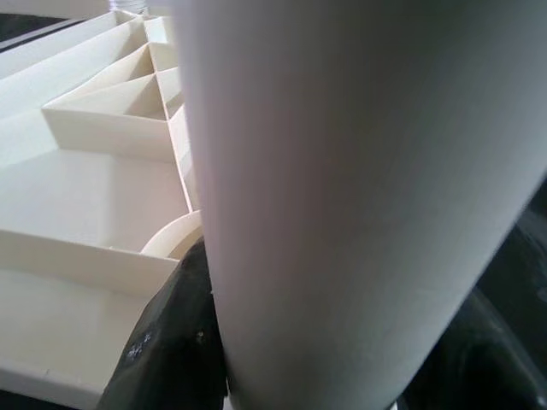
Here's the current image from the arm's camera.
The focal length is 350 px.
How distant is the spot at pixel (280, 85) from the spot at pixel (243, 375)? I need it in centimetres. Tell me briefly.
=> The spot at pixel (243, 375) and the spot at pixel (280, 85) are 4.9 cm apart.
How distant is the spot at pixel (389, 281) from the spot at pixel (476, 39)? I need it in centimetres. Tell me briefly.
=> The spot at pixel (476, 39) and the spot at pixel (389, 281) are 3.5 cm apart.
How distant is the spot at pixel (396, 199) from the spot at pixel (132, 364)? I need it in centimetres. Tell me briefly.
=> The spot at pixel (132, 364) and the spot at pixel (396, 199) are 4.8 cm apart.
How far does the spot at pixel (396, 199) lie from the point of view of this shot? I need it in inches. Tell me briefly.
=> The spot at pixel (396, 199) sits 1.9 in from the camera.
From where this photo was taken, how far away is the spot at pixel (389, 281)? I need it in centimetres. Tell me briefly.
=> The spot at pixel (389, 281) has a depth from the camera of 5.5 cm.
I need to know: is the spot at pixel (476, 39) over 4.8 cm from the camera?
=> no
